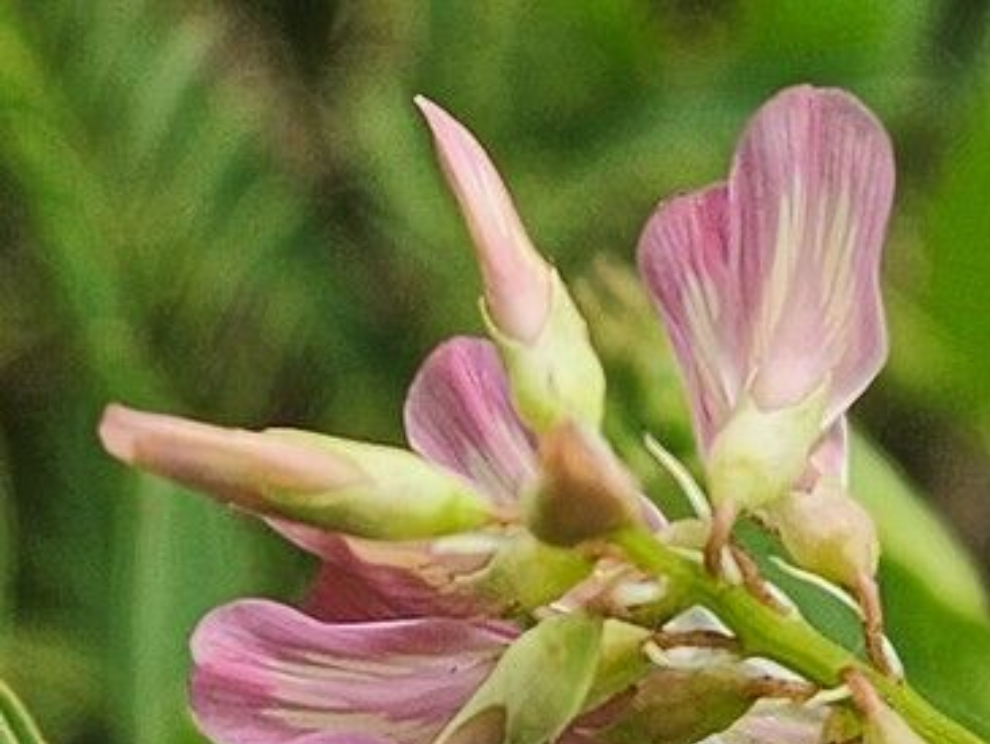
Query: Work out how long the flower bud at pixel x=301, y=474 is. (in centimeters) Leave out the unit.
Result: 1.0
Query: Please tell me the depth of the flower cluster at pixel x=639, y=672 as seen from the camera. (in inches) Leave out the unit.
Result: 4.5
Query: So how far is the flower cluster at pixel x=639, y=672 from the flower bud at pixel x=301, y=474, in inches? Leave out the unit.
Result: 0.4
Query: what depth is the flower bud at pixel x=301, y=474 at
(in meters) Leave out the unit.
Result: 0.108
